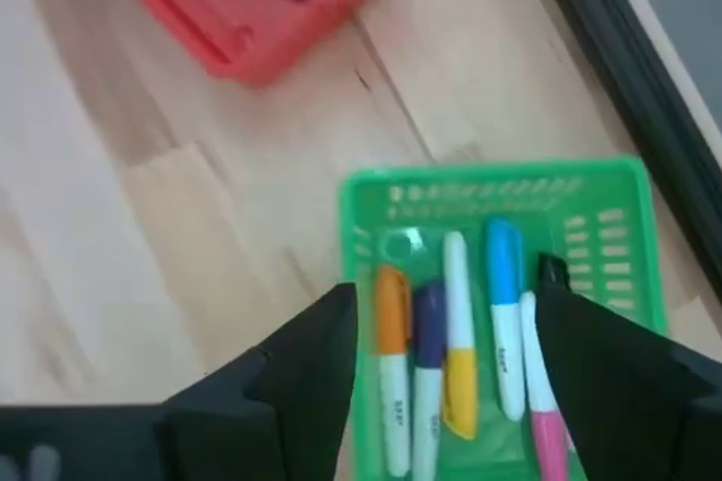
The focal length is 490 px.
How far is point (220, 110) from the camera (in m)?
0.22
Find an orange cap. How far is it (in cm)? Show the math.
Position in the image: (393, 292)
Endpoints: (393, 267), (393, 352)
Size in pixels = 352 - 267 = 85 px
Physical size ≈ 3.6 cm
Distance from the camera = focal length × physical size / size in pixels = 490 × 3.6 / 85 = 20.8 cm
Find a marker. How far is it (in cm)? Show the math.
Position in the image: (504, 244)
Endpoints: (502, 220), (515, 421)
Size in pixels = √((515 - 502)² + (421 - 220)²) = 201 px
Physical size ≈ 8.7 cm
Distance from the camera = focal length × physical size / size in pixels = 490 × 8.7 / 201 = 21.2 cm
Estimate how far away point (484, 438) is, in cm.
21.5
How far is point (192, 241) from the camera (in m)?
0.21
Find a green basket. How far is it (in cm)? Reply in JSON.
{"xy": [575, 204], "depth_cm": 20.6}
